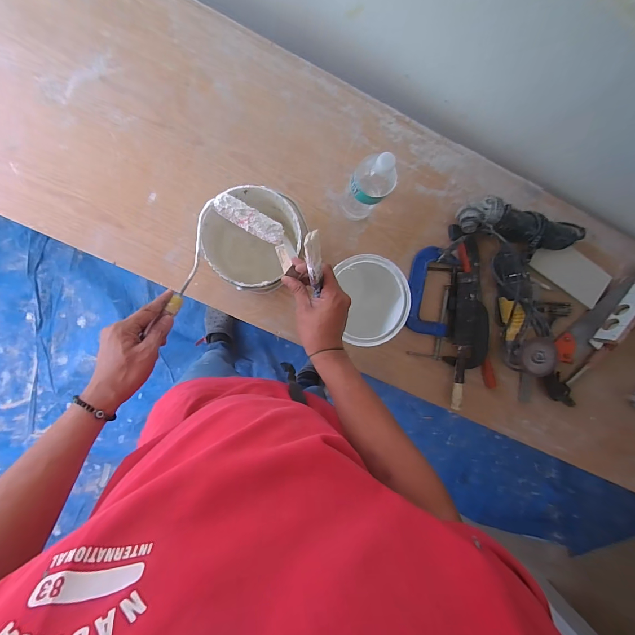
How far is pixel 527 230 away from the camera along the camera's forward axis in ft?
2.485

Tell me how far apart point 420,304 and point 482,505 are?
4.492ft

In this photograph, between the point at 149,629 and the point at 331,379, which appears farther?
the point at 331,379

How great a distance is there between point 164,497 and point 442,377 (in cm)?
72.3

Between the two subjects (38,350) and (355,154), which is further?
(38,350)

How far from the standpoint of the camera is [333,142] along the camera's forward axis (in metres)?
0.775

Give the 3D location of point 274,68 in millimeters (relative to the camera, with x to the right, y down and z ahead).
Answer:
(-97, -567, 758)

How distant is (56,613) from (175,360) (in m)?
1.334

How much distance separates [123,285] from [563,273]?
1.500 meters

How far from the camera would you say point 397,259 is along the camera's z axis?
81.9cm

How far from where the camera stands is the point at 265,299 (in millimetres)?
790

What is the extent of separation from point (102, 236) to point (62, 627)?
0.765 meters

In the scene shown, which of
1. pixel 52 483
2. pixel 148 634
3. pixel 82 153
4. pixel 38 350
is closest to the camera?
pixel 148 634

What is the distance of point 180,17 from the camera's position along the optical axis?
2.378 feet

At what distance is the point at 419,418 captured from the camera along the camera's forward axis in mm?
1496

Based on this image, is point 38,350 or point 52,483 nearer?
point 52,483

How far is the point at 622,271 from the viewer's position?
0.845 meters

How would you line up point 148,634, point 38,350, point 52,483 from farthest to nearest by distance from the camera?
point 38,350 → point 52,483 → point 148,634

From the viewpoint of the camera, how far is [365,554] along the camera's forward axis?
241mm

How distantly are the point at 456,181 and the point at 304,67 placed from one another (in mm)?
445

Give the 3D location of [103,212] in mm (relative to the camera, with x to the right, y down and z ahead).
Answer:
(-478, -235, 742)

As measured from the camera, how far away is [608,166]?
0.932m

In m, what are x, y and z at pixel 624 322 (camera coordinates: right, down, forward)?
(0.733, 0.013, 0.796)
